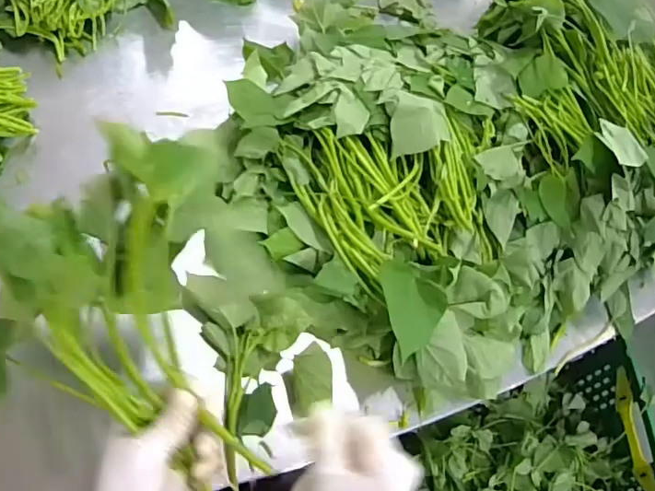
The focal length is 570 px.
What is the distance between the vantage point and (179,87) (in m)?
0.72

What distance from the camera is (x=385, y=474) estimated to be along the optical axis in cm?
33.0

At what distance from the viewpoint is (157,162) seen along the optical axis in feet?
1.12

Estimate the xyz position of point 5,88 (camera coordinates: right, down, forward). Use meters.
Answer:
(-0.345, -0.169, 0.524)

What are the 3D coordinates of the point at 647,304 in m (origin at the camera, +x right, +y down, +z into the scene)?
(0.448, 0.089, 0.694)

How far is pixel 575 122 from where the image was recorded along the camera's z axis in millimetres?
566

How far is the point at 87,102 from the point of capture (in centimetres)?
64.4

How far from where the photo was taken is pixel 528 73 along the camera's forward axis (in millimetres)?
586

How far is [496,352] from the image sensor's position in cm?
54.0

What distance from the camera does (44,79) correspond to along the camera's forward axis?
2.099ft

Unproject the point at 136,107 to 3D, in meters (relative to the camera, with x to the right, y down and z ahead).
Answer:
(-0.231, -0.170, 0.651)

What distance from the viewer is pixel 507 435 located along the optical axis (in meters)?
0.87
